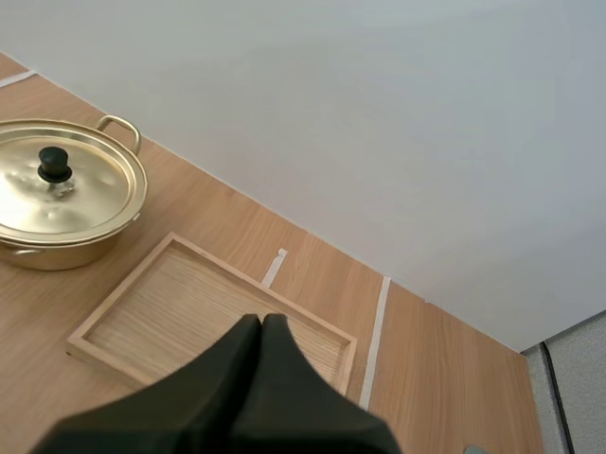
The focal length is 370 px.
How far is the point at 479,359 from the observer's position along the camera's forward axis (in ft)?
1.794

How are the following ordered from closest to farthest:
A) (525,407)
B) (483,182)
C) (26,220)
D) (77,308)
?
(26,220) < (77,308) < (483,182) < (525,407)

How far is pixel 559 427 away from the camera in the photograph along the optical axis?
494 millimetres

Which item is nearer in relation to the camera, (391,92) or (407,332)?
(391,92)

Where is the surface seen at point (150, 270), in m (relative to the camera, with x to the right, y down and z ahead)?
(-0.173, 0.044, 0.406)

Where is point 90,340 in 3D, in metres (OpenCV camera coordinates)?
(-0.199, 0.102, 0.337)

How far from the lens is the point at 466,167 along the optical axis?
43.5 cm

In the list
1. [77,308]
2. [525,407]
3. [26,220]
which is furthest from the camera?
[525,407]

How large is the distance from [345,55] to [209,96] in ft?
0.604

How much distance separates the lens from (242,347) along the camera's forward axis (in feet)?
0.292

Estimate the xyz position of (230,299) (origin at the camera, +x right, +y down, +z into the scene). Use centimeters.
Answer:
(-8.7, 8.0, 42.7)

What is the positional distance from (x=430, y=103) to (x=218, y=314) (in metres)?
0.330

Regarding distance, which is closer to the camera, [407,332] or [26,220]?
[26,220]

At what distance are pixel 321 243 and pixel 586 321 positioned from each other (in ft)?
1.321

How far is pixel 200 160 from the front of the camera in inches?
21.44

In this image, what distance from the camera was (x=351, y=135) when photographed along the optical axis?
1.481ft

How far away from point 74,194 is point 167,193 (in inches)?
6.03

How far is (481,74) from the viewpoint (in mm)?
370

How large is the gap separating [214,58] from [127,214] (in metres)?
0.216

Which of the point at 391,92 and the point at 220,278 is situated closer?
the point at 391,92

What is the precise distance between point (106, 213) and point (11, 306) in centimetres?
11.8

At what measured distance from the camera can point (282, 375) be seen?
0.074m

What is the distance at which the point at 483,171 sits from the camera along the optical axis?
0.432m
